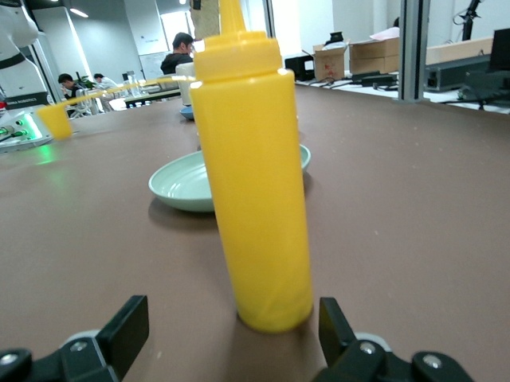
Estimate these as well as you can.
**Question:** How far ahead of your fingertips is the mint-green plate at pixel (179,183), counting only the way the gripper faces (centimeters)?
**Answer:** About 25.4 centimeters.

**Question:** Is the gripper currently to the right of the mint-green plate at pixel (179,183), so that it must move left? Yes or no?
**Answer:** Yes

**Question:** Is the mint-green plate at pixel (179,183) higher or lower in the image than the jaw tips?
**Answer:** Higher.

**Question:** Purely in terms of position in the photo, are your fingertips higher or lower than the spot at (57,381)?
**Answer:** Higher.

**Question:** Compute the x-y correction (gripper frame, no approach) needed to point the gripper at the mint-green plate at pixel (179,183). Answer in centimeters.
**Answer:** 8.9 centimeters to the left; 4.3 centimeters up.

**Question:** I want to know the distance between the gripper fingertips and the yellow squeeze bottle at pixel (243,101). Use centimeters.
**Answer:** 10.6 centimeters.

